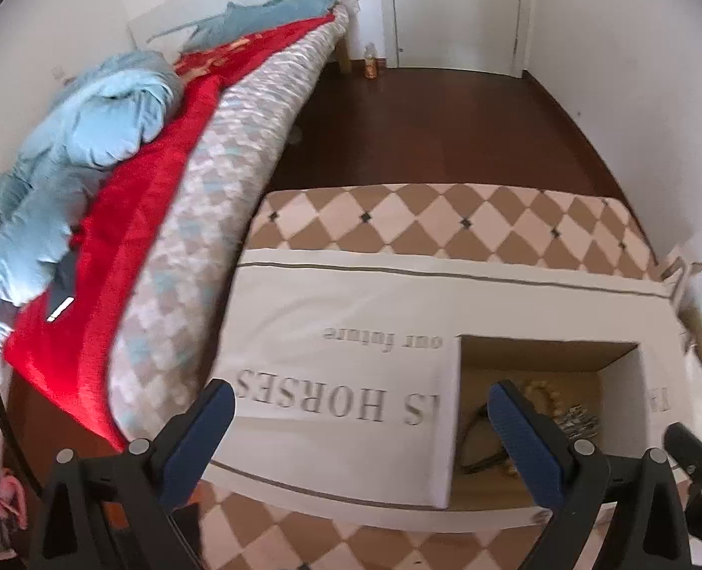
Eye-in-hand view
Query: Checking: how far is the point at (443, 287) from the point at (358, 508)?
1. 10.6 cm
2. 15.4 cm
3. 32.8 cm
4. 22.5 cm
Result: 4.
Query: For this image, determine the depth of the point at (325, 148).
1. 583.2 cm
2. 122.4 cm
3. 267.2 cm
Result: 2.
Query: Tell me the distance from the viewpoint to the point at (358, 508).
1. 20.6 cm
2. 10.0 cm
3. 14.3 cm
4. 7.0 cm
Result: 1.
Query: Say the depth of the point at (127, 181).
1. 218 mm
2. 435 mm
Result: 2.
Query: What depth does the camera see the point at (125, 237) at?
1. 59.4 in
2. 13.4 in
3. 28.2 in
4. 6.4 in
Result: 2.
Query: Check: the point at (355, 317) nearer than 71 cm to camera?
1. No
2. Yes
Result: 2.
